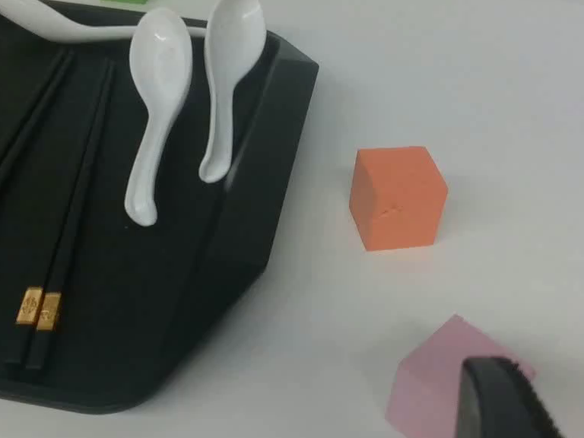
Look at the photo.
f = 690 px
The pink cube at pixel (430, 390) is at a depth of 0.241m.
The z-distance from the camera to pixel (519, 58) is 0.478m.
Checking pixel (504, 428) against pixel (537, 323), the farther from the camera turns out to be pixel (537, 323).
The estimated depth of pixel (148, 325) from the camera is 0.286m.
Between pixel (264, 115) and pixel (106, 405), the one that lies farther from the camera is pixel (264, 115).
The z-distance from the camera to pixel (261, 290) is 0.311m.
